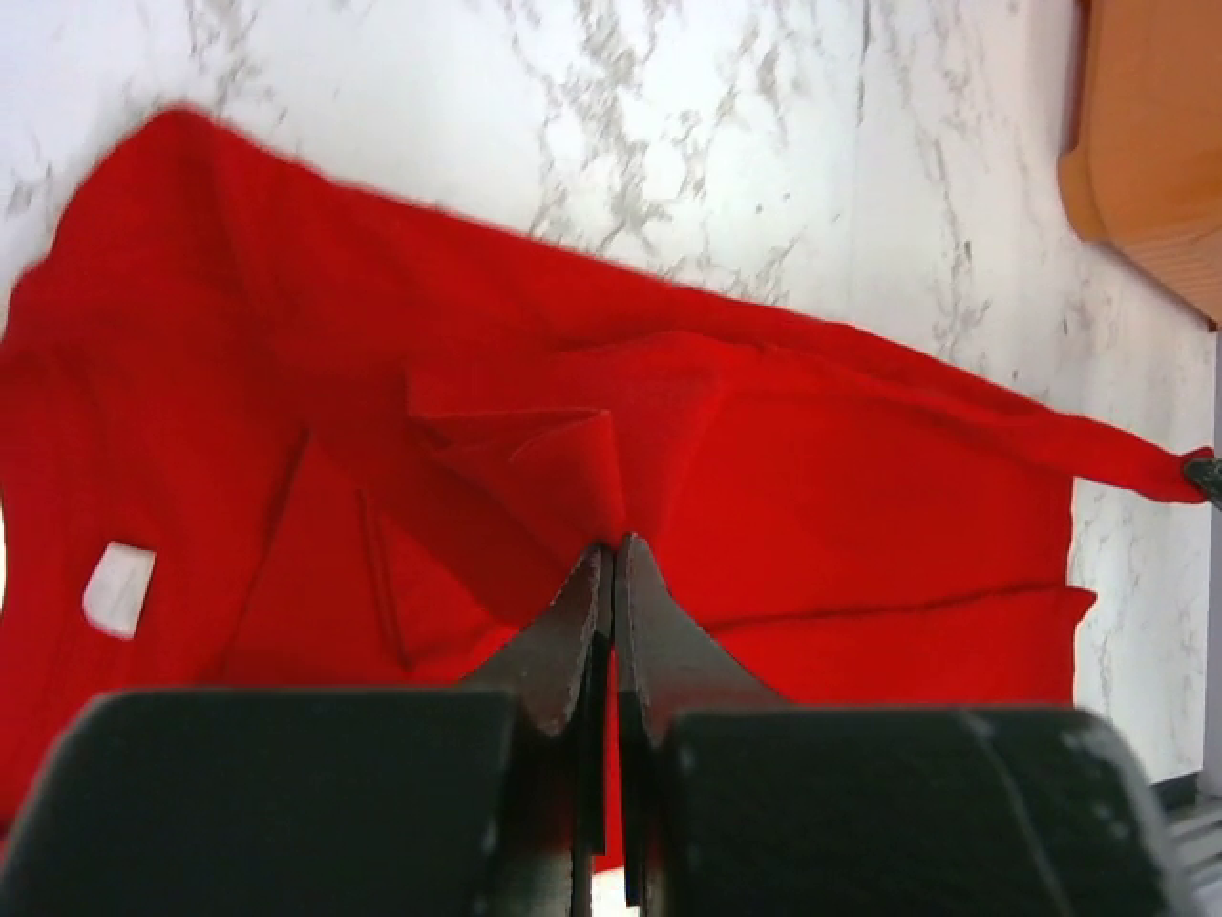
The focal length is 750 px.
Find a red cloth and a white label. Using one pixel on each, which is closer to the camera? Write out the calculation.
Red cloth: pixel (367, 411), depth ≈ 26.9 cm
White label: pixel (117, 587), depth ≈ 23.5 cm
Depths: 23.5 < 26.9
Closer: white label
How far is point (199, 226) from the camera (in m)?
0.245
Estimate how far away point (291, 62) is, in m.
0.265
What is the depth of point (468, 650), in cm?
29.1
